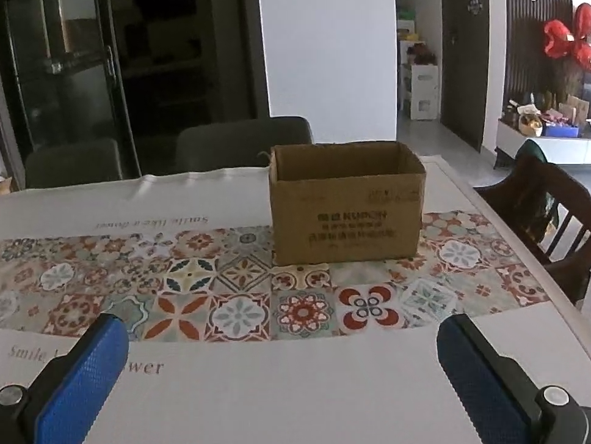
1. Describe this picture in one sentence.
An open cardboard box stands on a dining table with a tiled-pattern tablecloth, with chairs and a room behind it and two blue gripper fingers in the foreground.
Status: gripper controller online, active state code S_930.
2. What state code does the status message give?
The state code is S_930.
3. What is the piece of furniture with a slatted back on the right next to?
The table
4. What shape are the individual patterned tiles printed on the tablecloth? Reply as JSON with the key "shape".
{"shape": "square"}
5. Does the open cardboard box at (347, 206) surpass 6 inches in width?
yes
